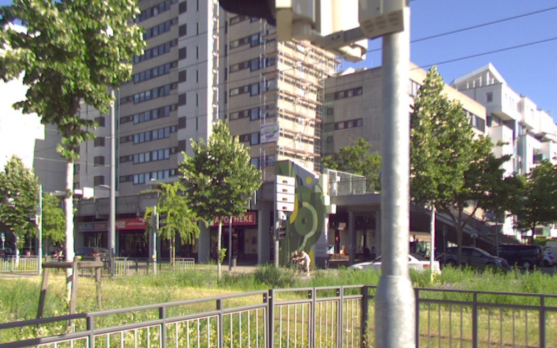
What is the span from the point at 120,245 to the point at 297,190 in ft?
113

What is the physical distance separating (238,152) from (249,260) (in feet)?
106

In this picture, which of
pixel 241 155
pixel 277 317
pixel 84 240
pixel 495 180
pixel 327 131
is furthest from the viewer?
pixel 84 240

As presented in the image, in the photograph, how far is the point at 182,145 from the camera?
65.5 m

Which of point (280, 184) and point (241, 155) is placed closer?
point (241, 155)

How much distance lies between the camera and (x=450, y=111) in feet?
53.0

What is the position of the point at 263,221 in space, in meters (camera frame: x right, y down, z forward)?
(-1.26, 3.90, 45.28)

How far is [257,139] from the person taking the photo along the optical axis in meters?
63.4

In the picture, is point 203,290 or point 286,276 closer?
point 203,290

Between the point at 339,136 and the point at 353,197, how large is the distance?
18.5 meters

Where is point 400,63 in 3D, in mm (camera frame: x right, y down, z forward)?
(463, -405, 2151)

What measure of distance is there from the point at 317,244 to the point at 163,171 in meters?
36.2

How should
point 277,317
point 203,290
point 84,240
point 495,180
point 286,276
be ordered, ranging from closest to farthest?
point 277,317
point 203,290
point 286,276
point 495,180
point 84,240

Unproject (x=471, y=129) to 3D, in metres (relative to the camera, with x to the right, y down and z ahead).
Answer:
(5.66, -1.24, 16.45)

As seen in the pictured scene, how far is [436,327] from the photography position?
32.8 feet

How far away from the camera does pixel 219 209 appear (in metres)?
21.4

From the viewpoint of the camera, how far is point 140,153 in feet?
244

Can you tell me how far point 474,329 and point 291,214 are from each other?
106 ft

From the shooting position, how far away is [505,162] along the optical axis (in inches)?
1555

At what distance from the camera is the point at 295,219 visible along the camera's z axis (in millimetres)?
41504

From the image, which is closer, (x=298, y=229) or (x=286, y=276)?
(x=286, y=276)

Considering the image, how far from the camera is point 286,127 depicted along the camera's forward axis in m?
61.3

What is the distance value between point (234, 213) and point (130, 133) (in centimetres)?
5774
